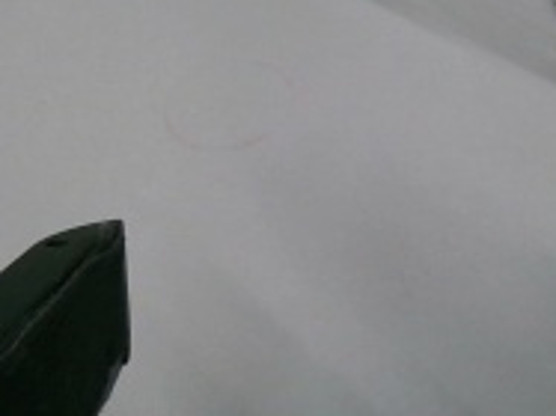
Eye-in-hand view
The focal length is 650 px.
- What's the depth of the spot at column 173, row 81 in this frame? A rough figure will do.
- 21 cm.
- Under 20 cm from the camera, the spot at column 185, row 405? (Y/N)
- Y.
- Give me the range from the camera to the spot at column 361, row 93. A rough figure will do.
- 19 cm.
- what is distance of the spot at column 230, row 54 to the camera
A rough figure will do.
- 21 cm.
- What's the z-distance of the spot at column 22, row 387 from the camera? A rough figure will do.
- 7 cm.
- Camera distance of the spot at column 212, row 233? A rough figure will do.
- 17 cm.
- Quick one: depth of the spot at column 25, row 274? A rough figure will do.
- 8 cm.
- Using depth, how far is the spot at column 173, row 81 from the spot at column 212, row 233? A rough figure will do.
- 6 cm.
